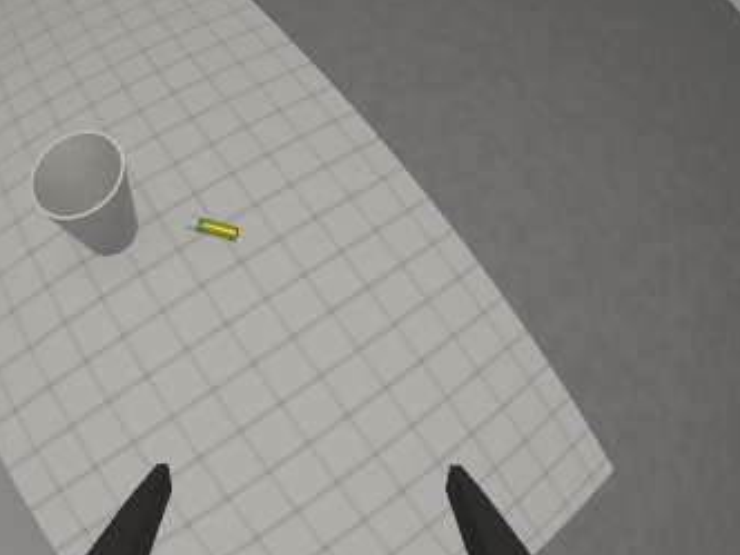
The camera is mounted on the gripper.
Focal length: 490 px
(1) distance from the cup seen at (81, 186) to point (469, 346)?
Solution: 41.4 centimetres
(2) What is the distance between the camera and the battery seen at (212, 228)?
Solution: 45.0 centimetres
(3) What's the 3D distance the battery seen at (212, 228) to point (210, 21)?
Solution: 31.3 centimetres
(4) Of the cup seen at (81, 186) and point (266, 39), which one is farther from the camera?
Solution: Point (266, 39)
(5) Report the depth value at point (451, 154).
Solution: 146.2 centimetres
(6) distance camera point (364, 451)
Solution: 42.9 centimetres
